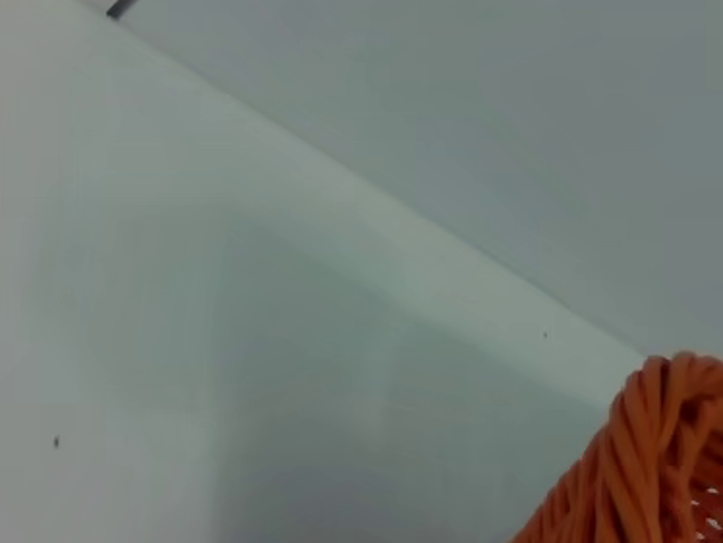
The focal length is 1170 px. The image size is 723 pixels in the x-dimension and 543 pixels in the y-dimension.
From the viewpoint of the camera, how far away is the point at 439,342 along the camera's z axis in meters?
0.393

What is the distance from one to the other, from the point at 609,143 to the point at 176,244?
6.08 inches

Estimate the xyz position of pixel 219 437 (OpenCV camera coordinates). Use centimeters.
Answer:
(-3.6, 4.3, 29.9)

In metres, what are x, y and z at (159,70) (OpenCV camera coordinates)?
(-0.061, -0.061, 0.357)

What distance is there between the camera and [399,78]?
36.9 centimetres

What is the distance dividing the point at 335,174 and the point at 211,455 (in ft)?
0.436

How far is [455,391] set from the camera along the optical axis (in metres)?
0.385

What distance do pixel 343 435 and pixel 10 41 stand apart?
0.462 ft

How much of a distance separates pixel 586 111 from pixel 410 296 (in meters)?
0.083

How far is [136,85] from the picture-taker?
346 millimetres

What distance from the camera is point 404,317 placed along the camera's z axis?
38.5cm

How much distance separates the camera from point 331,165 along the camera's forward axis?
1.304 ft

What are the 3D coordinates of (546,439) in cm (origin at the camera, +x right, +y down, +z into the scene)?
(6.4, 5.9, 41.1)

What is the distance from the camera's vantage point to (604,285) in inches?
18.11

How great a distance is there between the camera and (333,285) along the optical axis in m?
0.367

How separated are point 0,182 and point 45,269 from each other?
25 mm

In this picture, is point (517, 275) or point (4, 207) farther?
point (517, 275)

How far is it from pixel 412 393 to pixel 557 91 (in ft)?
0.346

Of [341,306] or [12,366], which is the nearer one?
[12,366]

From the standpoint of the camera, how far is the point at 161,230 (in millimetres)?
322
